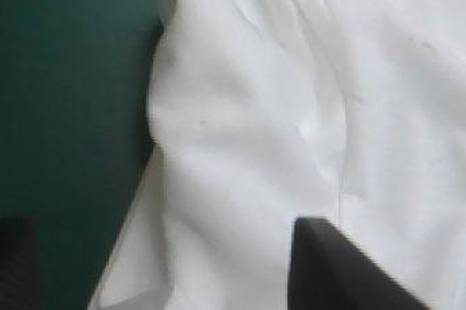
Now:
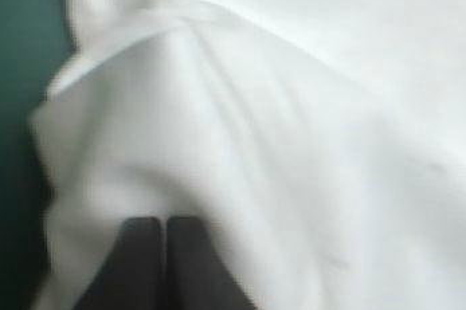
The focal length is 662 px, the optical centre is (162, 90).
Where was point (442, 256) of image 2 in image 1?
[429, 118]
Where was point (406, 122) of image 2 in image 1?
[406, 28]
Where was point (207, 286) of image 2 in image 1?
on the gripper
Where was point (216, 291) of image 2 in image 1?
on the gripper
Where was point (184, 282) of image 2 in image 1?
on the gripper
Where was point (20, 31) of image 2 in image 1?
out of view
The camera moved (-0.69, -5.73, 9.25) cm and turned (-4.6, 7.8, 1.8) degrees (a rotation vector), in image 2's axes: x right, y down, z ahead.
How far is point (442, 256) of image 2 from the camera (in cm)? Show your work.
Match in image 1: (429, 118)
Lens distortion: small
With the camera's turn undone = (429, 118) rotated by (4.6, -7.8, -1.8) degrees = (329, 58)
Disparity in y = 58 - 256 = -198 px
Pixels from centre = 58 - 90 = -32 px
Depth = (focal length · move down - pixels from centre · move ahead) / disparity = (662 · (-5.73) - (-32) · 9.25) / (-198) = (-3793.26 - (-296)) / (-198) = -3497.26 / (-198) = 17.7 cm
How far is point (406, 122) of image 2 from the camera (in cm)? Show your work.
Match in image 1: (406, 28)
Lens distortion: small
With the camera's turn undone = (406, 28) rotated by (4.6, -7.8, -1.8) degrees = (307, -29)
Disparity in y = -29 - 122 = -151 px
Pixels from centre = -29 - 90 = -119 px
Depth = (focal length · move down - pixels from centre · move ahead) / disparity = (662 · (-5.73) - (-119) · 9.25) / (-151) = (-3793.26 - (-1100.75)) / (-151) = -2692.51 / (-151) = 17.8 cm
